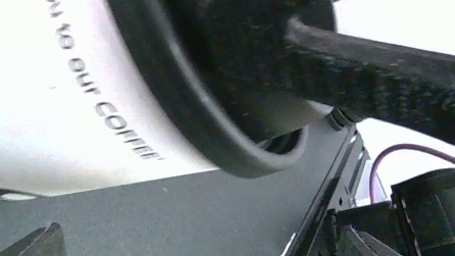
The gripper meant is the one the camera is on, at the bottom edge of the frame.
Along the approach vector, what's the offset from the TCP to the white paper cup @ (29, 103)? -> 0.7cm
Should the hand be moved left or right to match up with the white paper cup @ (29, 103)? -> Left
